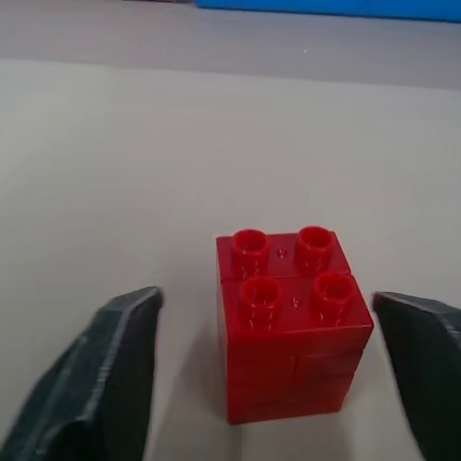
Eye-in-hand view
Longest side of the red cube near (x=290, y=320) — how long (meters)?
0.048 meters end to end.

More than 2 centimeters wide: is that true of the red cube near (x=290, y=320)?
Yes.

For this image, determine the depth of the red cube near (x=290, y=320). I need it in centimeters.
Approximately 8.8 centimeters.

